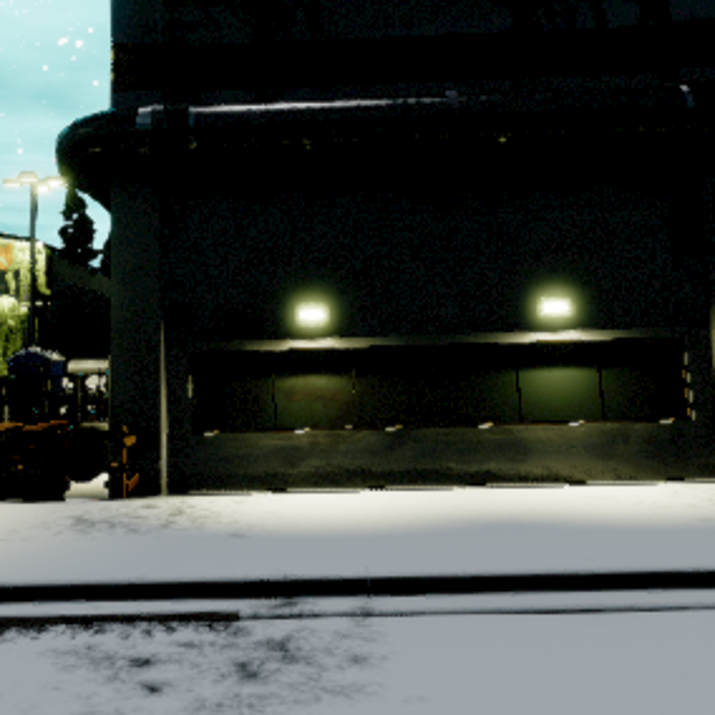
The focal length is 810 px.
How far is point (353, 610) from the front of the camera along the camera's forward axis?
27.7 ft

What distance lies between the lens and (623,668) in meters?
7.20

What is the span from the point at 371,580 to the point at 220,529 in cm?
305

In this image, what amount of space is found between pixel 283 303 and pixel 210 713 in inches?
379

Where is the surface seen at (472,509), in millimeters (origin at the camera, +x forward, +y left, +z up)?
(12510, -1516, -2047)

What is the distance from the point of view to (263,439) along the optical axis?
15.1 m

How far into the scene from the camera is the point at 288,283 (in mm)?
15141

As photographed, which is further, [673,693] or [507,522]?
[507,522]

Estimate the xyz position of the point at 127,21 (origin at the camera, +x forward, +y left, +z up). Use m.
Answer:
(14.60, 4.59, 6.64)

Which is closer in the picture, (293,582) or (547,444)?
(293,582)

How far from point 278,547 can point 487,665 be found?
356cm

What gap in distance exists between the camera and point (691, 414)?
15.9 metres

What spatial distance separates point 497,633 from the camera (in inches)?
315

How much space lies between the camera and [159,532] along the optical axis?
11.0 m

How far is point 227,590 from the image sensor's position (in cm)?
870

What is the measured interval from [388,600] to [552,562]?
1813 millimetres

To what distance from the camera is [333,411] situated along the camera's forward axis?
50.4 ft

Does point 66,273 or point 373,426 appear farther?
point 66,273

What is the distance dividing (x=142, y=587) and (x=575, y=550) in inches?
190

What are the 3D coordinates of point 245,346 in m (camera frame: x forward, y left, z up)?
(15.07, 2.18, 0.29)

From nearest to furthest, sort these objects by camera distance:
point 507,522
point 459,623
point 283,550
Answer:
1. point 459,623
2. point 283,550
3. point 507,522

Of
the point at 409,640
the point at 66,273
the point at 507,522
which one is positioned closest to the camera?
the point at 409,640

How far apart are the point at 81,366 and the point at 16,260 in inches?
233
